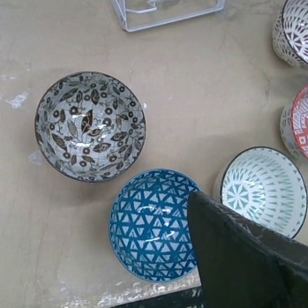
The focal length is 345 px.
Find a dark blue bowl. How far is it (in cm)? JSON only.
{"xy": [157, 224], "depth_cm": 40.7}
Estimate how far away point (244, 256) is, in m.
0.088
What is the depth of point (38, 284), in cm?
37.5
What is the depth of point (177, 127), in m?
0.446
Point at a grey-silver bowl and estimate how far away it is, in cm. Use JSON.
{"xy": [90, 126], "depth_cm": 40.7}
